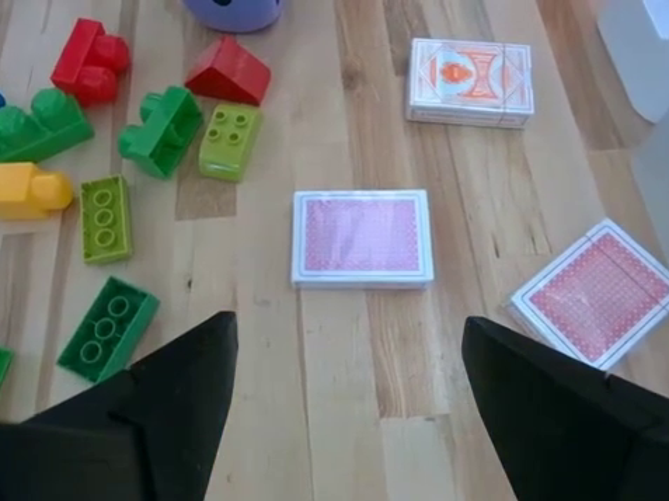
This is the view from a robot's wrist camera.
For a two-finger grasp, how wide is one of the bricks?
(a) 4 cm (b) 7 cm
(a)

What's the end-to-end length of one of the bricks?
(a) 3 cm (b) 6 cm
(b)

